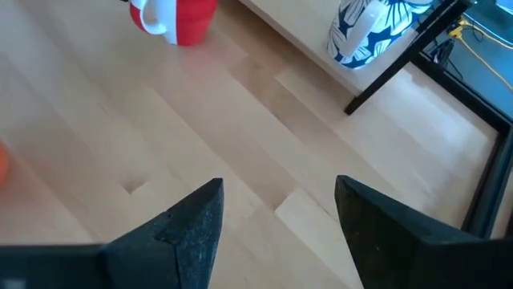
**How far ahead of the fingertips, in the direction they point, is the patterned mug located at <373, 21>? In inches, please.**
~7.7 in

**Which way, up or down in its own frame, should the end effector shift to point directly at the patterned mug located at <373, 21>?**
up

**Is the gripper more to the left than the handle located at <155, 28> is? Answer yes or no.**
no

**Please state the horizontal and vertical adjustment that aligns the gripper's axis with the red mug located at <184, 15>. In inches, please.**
3.6 in left, 3.5 in up

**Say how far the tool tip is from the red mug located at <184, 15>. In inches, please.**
~10.2 in

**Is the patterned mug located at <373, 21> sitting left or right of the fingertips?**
right

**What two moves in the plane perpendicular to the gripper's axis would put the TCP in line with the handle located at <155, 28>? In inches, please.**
4.8 in left, 3.0 in up

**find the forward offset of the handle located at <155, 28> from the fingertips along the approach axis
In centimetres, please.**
~21.7 cm

